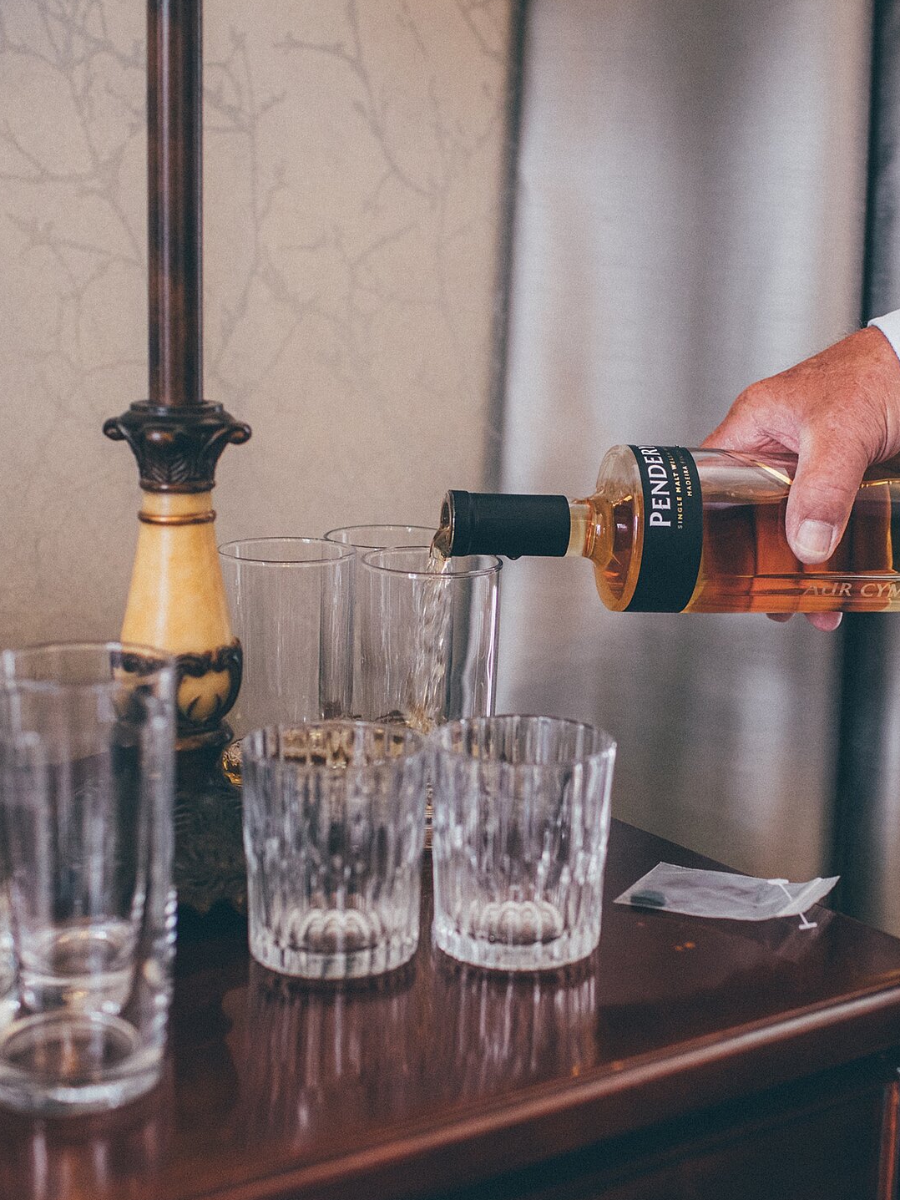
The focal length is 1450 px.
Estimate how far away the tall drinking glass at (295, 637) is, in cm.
89.7
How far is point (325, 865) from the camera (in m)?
0.687
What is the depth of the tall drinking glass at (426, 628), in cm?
89.2
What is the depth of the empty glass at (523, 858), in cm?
70.7
